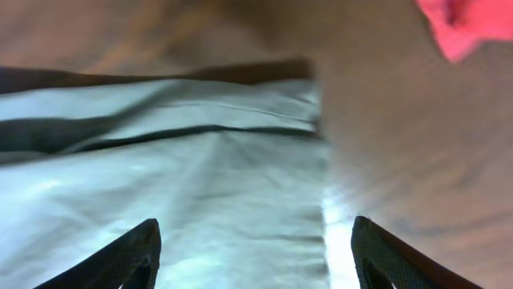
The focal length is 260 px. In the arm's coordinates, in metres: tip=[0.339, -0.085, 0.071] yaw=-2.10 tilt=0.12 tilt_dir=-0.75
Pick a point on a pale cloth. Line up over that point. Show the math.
Pale cloth: pixel (175, 177)
Where the gripper would land: (251, 157)
Error right in the picture ≈ -0.052 m
Error up in the picture ≈ -0.014 m
Picture right, in the arm's axes = (cos(yaw), sin(yaw)) = (cos(-2.10), sin(-2.10)) = (-0.505, -0.863)
Picture up, in the arm's axes = (-sin(yaw), cos(yaw)) = (0.863, -0.505)
Move = error right * picture right + error up * picture up = -0.052 * (-0.505, -0.863) + (-0.014) * (0.863, -0.505) = (0.014, 0.052) m
Target = tip + move = (0.339, -0.085) + (0.014, 0.052) = (0.353, -0.033) m
Length of the move = sqrt(0.014^2 + 0.052^2) = 0.054 m
Already lined up (within 0.02 m)? 0.054 >= 0.02, so no
